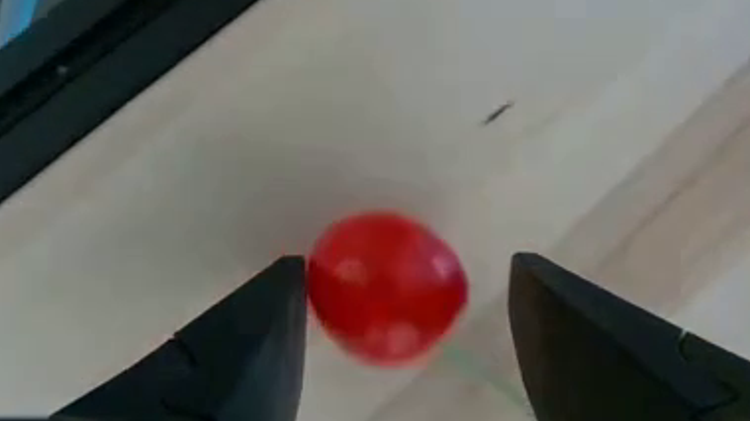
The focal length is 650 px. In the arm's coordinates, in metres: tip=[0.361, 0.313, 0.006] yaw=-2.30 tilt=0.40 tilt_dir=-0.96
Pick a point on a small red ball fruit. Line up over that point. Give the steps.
Small red ball fruit: at (388, 287)
Going straight down, the gripper lands at: (419, 291)
Error right in the picture ≈ -0.006 m
Error up in the picture ≈ 0.002 m
Picture right, in the arm's axes = (cos(yaw), sin(yaw)) = (cos(-2.30), sin(-2.30)) = (-0.666, -0.746)
Picture up, in the arm's axes = (-sin(yaw), cos(yaw)) = (0.746, -0.666)
Move = error right · picture right + error up · picture up = -0.006 · (-0.666, -0.746) + 0.002 · (0.746, -0.666) = (0.005, 0.003) m
Goal = tip + move = (0.361, 0.313) + (0.005, 0.003) = (0.366, 0.316) m
Distance to move = √(0.005² + 0.003²) = 0.006 m
Lined up before the move (within 0.02 m)? 0.006 < 0.02, so yes
